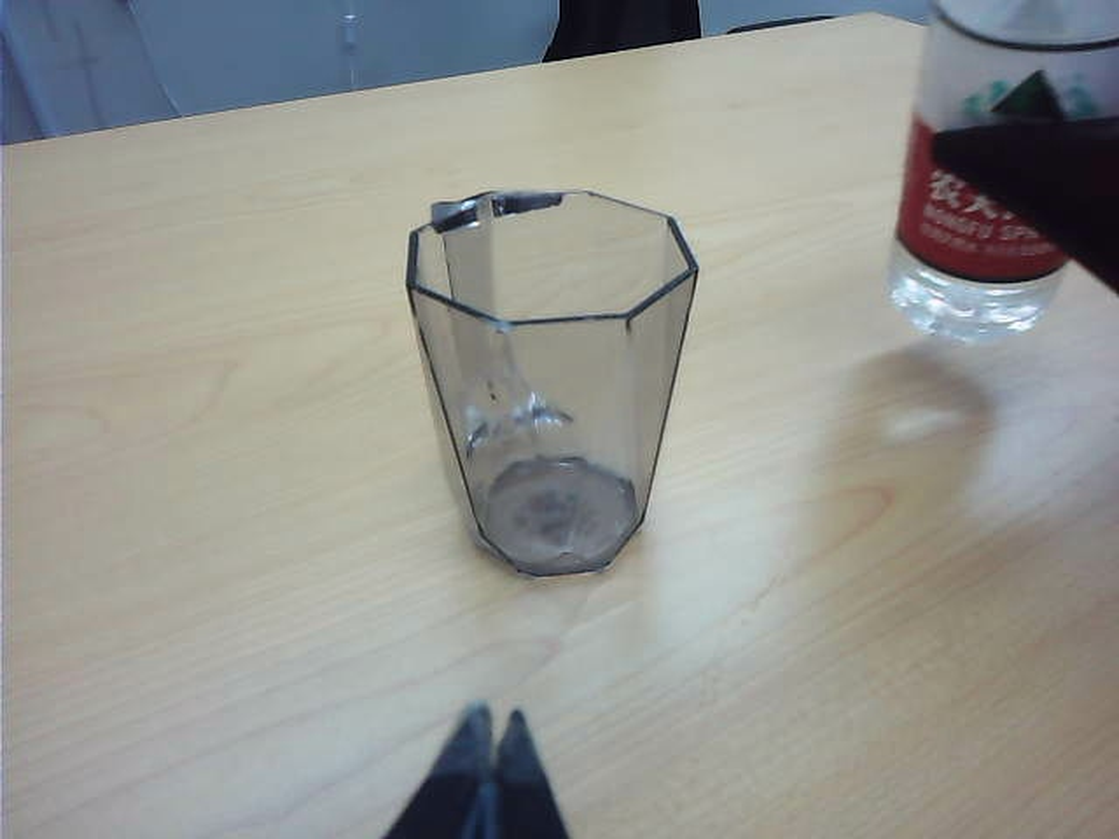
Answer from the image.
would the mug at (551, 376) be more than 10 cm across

No

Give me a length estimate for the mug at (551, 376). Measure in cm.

12.2 cm

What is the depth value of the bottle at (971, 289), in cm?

29.8 cm

